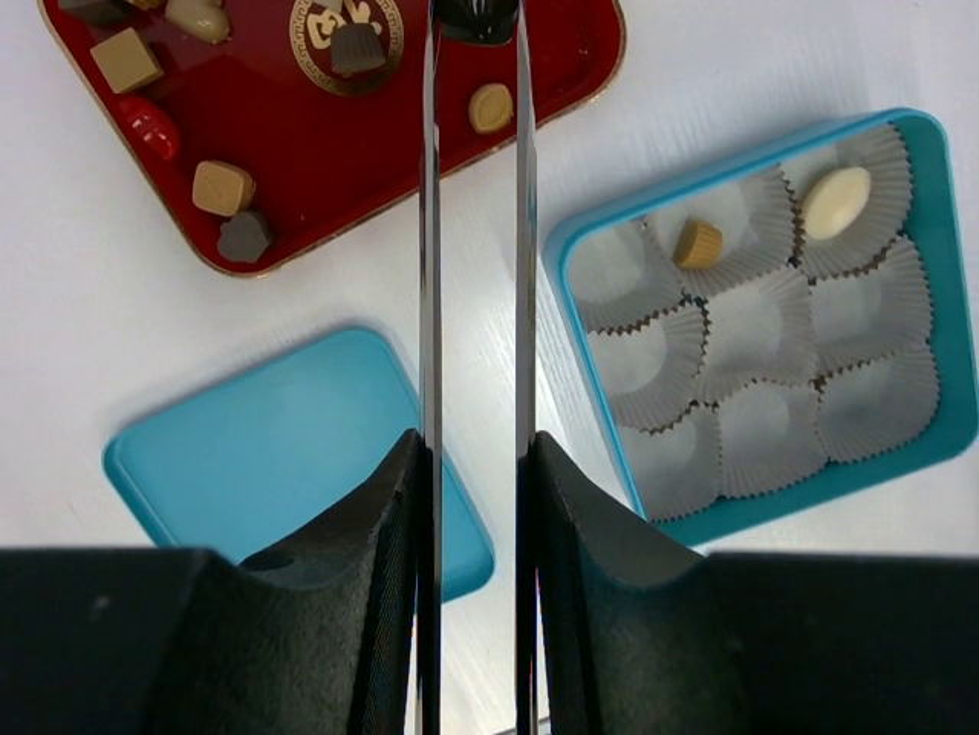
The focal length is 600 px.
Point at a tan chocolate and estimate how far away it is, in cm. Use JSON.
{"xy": [124, 57], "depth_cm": 27.5}
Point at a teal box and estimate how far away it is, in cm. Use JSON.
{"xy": [933, 228], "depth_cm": 29.1}
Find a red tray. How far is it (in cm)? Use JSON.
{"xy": [256, 103], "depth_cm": 30.0}
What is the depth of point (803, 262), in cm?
31.0
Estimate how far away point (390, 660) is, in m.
0.079
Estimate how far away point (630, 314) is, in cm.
31.5
